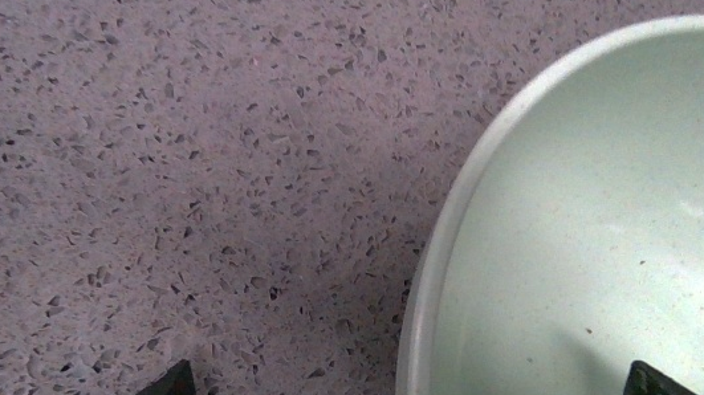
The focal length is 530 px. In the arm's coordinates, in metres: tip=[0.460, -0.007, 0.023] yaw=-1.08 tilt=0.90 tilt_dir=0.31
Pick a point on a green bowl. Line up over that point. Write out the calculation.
Green bowl: at (607, 231)
Going straight down, the gripper lands at: (371, 386)
Gap right in the image ~ 0.054 m
Gap up in the image ~ 0.037 m
Image right, in the arm's axes = (cos(yaw), sin(yaw)) = (cos(-1.08), sin(-1.08)) = (0.471, -0.882)
Image up, in the arm's axes = (-sin(yaw), cos(yaw)) = (0.882, 0.471)
Move = gap right * image right + gap up * image up = 0.054 * (0.471, -0.882) + 0.037 * (0.882, 0.471) = (0.058, -0.030) m
New position = tip + move = (0.460, -0.007) + (0.058, -0.030) = (0.518, -0.037) m
Distance to move = sqrt(0.058**2 + (-0.030)**2) = 0.065 m
Lined up to begin with (within 0.02 m)? 0.065 >= 0.02, so no
